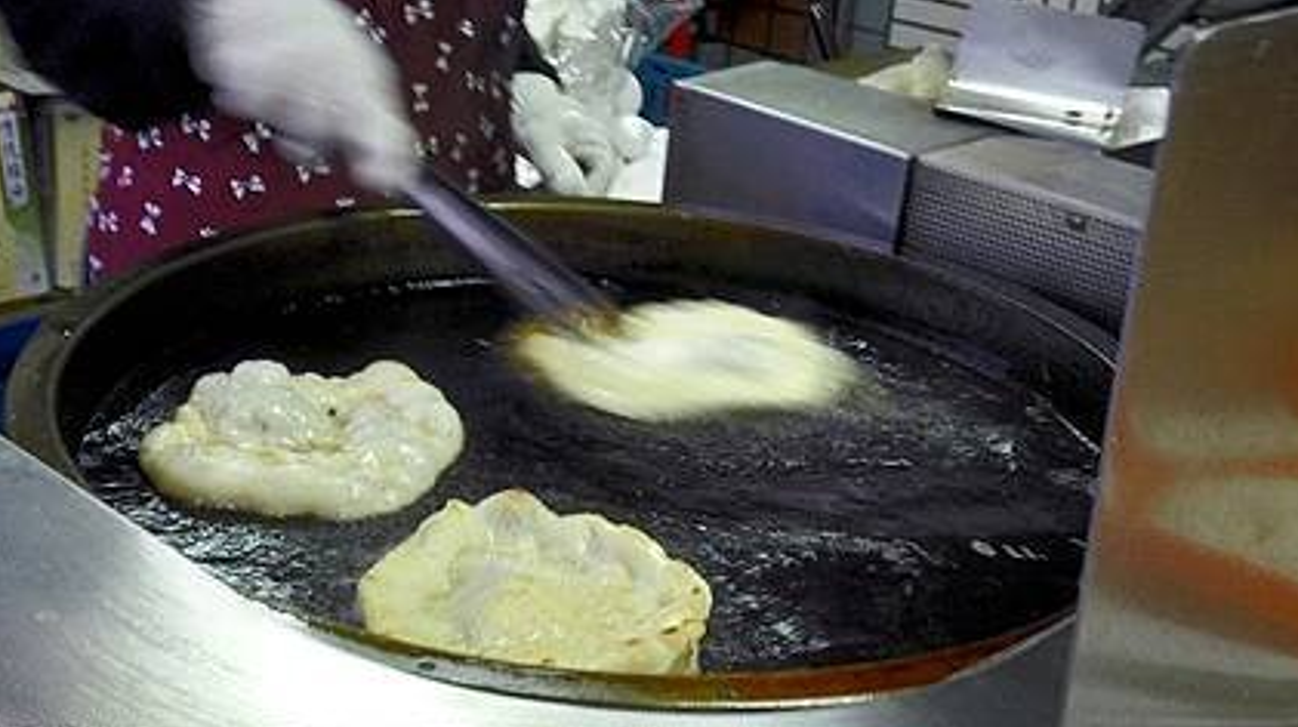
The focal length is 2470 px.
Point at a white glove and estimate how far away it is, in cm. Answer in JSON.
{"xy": [300, 72], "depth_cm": 137.8}
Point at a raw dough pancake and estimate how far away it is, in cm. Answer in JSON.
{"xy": [538, 589], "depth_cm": 127.0}
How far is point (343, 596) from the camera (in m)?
1.316
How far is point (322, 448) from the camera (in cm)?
142.0
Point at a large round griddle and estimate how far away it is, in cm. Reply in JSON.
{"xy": [726, 497], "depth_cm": 141.0}
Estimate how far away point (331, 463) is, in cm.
140.3
